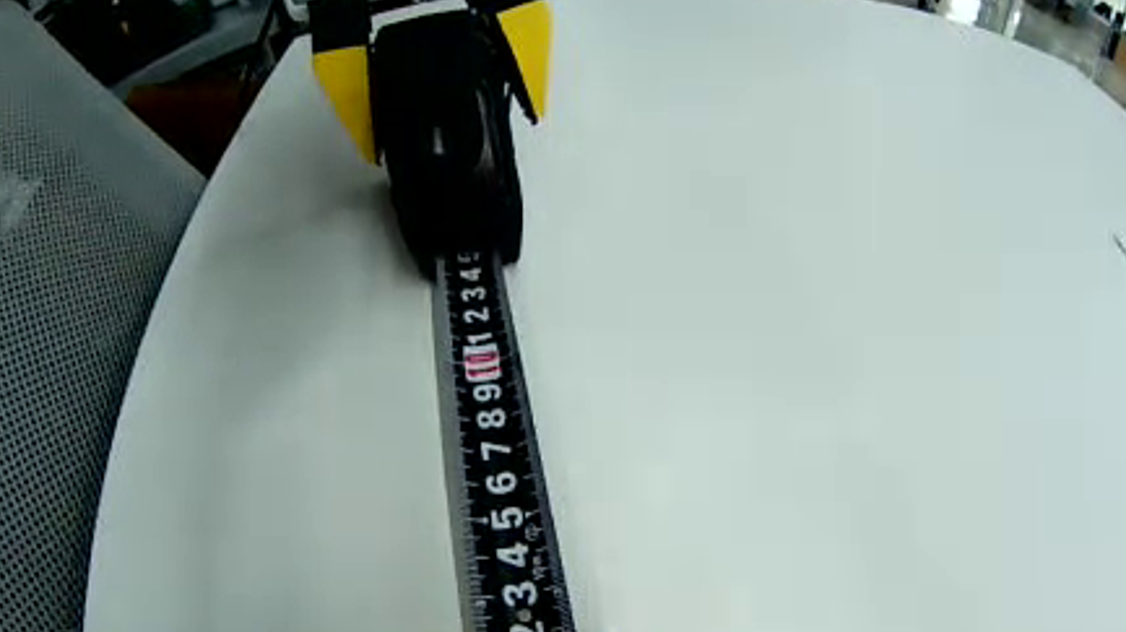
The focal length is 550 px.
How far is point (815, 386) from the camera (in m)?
0.163
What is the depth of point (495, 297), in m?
0.179
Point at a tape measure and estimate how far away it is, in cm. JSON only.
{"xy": [521, 630], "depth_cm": 11.7}
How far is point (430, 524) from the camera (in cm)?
15.1
